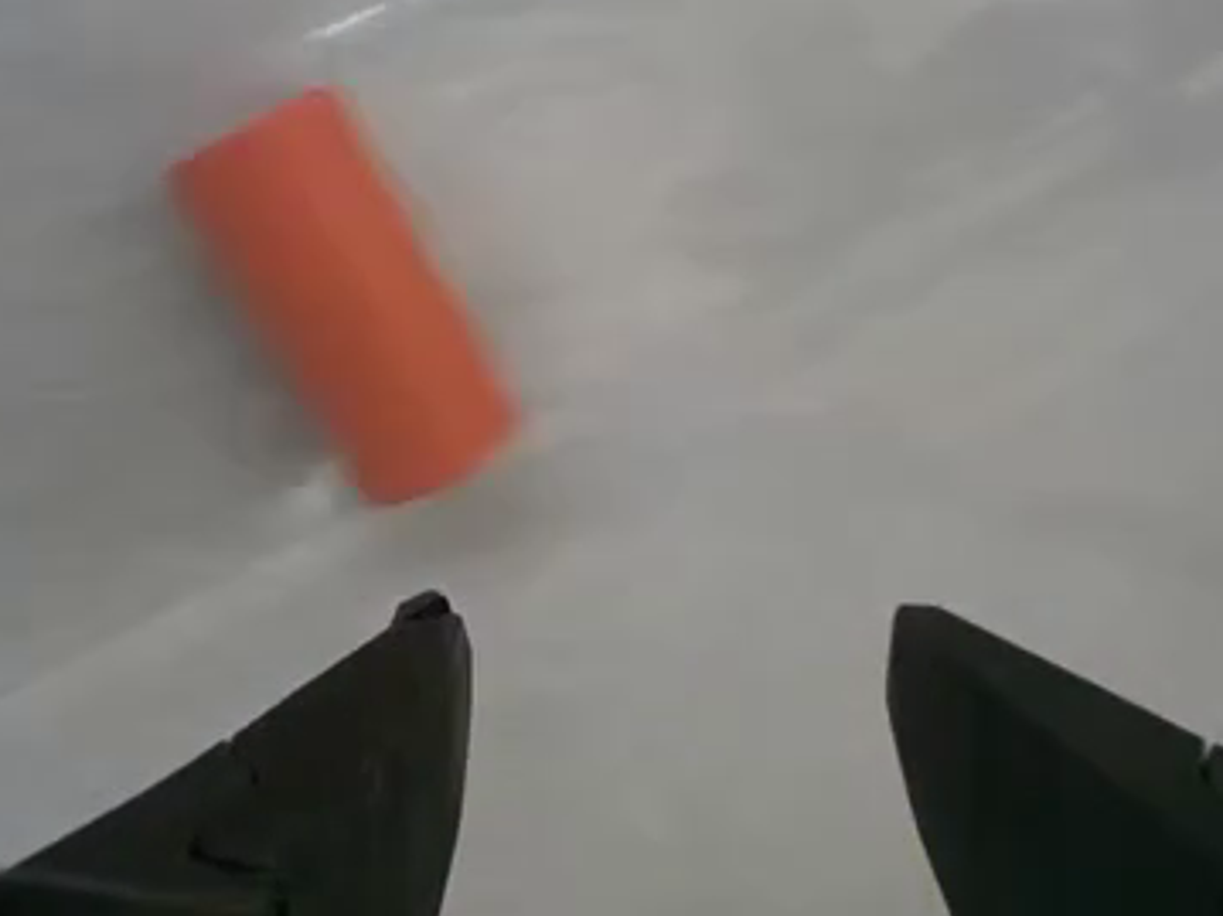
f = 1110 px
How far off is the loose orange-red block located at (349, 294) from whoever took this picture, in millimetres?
~166 mm.
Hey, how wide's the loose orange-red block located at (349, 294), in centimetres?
~3.0 cm.
